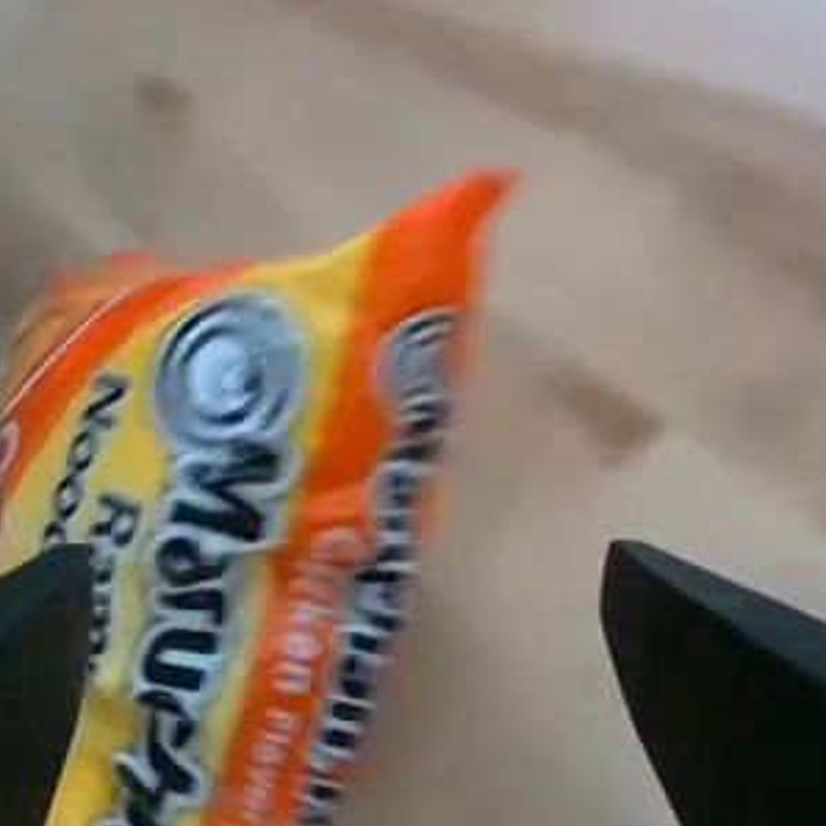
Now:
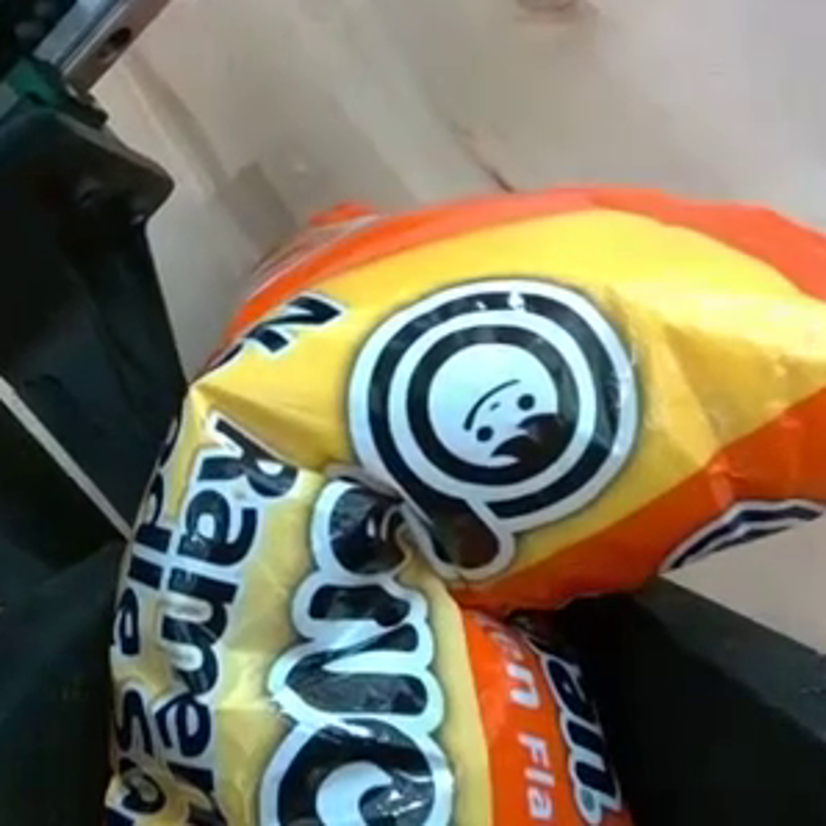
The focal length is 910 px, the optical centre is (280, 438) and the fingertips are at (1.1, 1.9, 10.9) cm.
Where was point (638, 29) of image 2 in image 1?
[228, 114]
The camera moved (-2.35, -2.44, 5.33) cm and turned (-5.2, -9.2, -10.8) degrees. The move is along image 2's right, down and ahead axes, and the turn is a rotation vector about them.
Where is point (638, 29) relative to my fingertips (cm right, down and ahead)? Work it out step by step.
Match in image 1: (228, 114)
Lens distortion: small
With the camera's turn undone = (228, 114) rotated by (5.2, 9.2, 10.8) degrees = (447, 24)
Shift in x = 447 - 638 = -191 px
Pixels from centre = 447 - 280 = 167 px
Depth = (focal length · move right - pixels from centre · move ahead) / shift = (910 · (-2.35) - 167 · 5.33) / (-191) = (-2138.5 - 890.11) / (-191) = -3028.61 / (-191) = 15.9 cm
Right of the camera = (x - centre x) · depth / focal length = (638 - 280) · 15.9 / 910 = 6.3 cm
Down from the camera = (y - centre y) · depth / focal length = (29 - 438) · 15.9 / 910 = -7.1 cm
From the fingertips = (right, down, depth) - fingertips = (6.3, -7.1, 15.9) - (1.1, 1.9, 10.9) = (5.2, -9.0, 5.0) cm
If I closed now, would that point be between the fingertips? no
